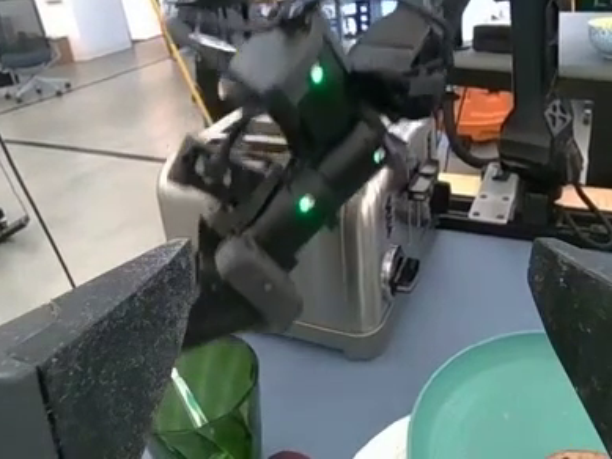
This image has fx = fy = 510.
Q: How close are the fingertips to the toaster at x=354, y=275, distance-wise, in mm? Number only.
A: 358
